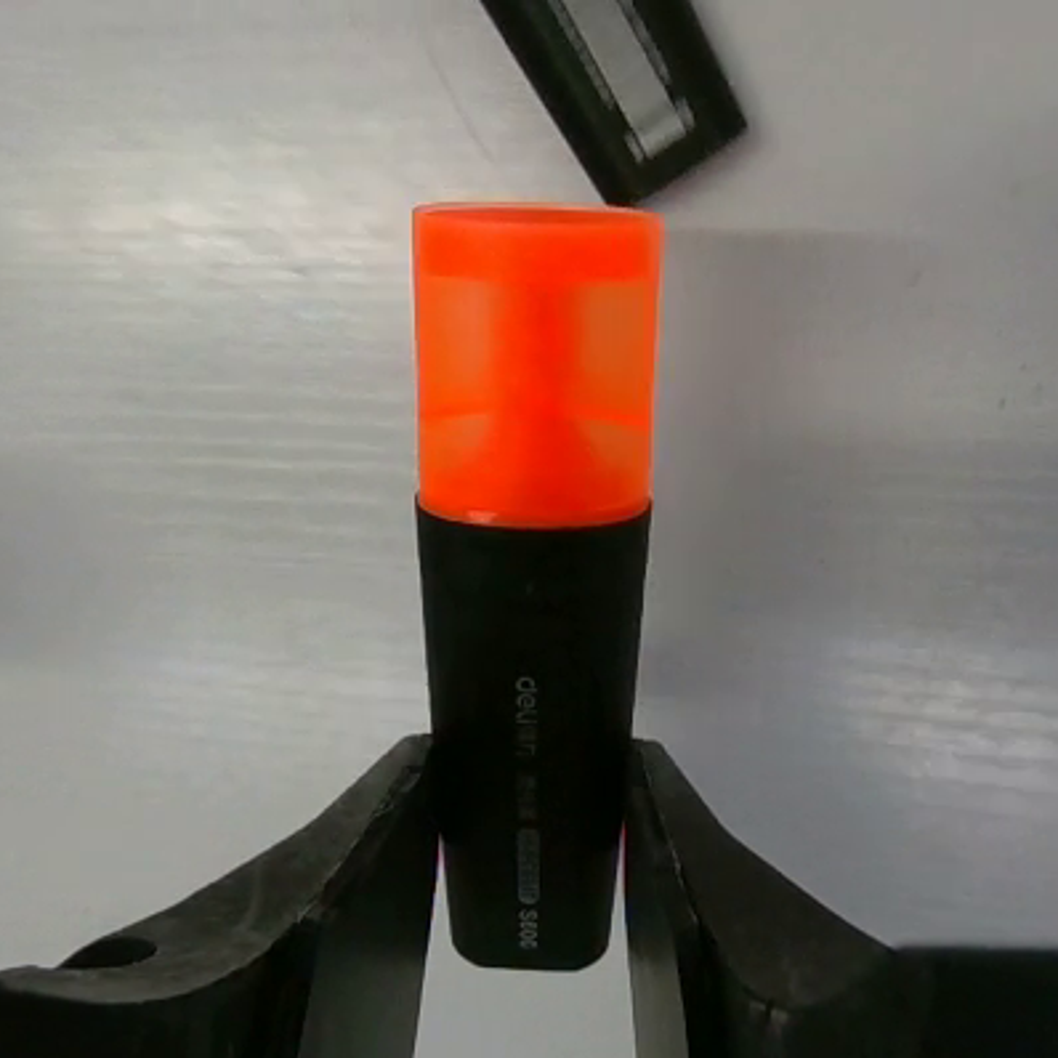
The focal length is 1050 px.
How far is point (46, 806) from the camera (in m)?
0.219
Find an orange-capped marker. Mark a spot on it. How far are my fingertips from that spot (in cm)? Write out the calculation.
Where the fingertips would meet: at (529, 764), depth ≈ 14.9 cm
Orange-capped marker: at (538, 299), depth ≈ 10.4 cm
Forward = object depth − fingertip depth = 10.4 − 14.9 = -4.5 cm
Right of the fingertips ≈ 0.3 cm
Down from the fingertips ≈ -5.2 cm
Total distance = √(forward² + right² + down²) = √((-4.5)² + 0.3² + (-5.2)²) = 6.9 cm
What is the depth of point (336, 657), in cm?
19.8
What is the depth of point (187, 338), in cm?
18.1
